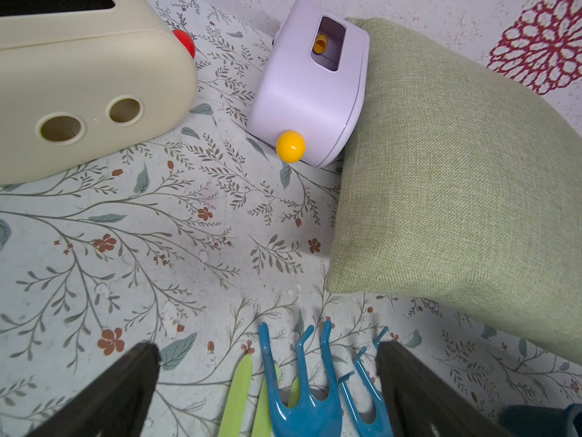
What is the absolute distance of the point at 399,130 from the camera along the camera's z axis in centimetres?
24.4

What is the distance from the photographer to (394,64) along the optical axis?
303 millimetres

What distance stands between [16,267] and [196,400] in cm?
16.4

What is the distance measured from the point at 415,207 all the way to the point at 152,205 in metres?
0.232

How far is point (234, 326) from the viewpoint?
0.213 m

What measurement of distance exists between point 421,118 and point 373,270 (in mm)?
155

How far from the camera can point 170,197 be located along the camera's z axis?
0.234m

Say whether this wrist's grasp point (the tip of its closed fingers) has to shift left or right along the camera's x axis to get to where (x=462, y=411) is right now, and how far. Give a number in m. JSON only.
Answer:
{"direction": "right", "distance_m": 0.048}

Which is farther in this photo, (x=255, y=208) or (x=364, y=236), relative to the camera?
(x=255, y=208)

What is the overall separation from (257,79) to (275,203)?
19.1 centimetres

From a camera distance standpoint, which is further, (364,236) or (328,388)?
(328,388)

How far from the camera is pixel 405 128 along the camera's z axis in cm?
24.4

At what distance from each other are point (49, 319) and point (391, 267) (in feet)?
0.831

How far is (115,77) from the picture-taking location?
167 millimetres

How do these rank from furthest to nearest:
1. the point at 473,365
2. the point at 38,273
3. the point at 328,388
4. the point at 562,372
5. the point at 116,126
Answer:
the point at 562,372 > the point at 473,365 > the point at 328,388 > the point at 116,126 > the point at 38,273

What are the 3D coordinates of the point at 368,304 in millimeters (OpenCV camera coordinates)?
(83, 88, 274)

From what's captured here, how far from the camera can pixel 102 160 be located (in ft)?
0.721

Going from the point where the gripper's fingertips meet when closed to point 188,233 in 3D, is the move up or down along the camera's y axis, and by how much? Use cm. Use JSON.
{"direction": "up", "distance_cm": 3.6}

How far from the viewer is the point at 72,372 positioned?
6.29 inches

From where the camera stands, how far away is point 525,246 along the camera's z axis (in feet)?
0.645

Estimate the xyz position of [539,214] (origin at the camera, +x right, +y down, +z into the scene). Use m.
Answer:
(0.197, -0.003, 0.209)

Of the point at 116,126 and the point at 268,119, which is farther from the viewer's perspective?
the point at 268,119

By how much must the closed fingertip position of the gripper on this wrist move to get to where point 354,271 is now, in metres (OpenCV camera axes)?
(0.053, -0.012, 0.093)

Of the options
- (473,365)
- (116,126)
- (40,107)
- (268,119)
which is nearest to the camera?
(40,107)

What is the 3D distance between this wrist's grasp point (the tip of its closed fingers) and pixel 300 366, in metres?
0.142

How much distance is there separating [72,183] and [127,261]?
0.275ft

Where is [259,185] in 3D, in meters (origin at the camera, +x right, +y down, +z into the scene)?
(-0.039, -0.036, 0.282)
